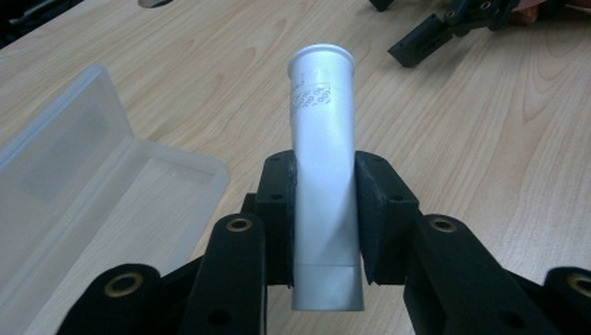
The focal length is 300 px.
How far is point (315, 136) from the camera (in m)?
0.097
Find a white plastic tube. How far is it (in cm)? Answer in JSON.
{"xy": [326, 268], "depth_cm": 8.6}
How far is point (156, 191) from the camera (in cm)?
20.2
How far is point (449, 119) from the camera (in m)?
0.208
